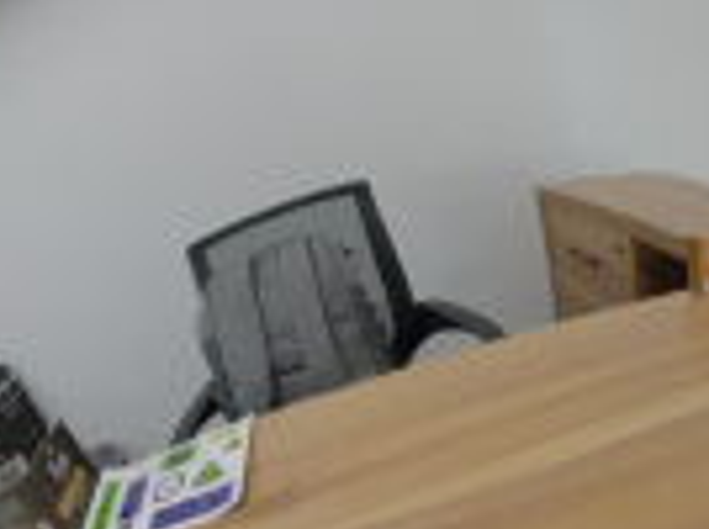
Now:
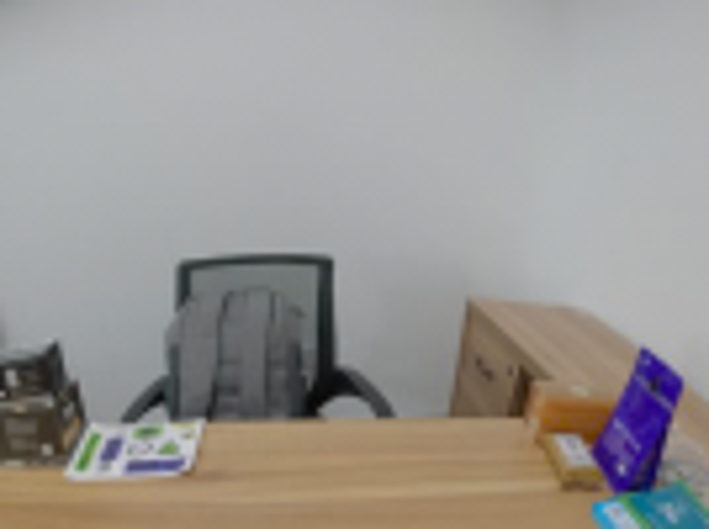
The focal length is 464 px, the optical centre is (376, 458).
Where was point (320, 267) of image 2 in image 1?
[355, 195]
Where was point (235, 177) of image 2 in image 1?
[224, 147]
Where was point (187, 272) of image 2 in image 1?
[200, 252]
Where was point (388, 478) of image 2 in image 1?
[564, 421]
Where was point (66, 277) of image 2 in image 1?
[83, 318]
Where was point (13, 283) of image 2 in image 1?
[30, 347]
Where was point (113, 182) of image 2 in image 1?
[95, 204]
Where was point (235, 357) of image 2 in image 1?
[286, 327]
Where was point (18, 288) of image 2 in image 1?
[38, 348]
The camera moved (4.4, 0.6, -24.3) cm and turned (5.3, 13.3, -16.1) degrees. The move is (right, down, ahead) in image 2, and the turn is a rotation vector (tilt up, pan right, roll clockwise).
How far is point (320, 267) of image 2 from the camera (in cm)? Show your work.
Match in image 1: (355, 195)
Lens distortion: too large to triangulate
Depth by eye ~ 111.6 cm
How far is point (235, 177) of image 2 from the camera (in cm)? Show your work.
Match in image 1: (224, 147)
Lens distortion: too large to triangulate
Depth by eye ~ 133.4 cm
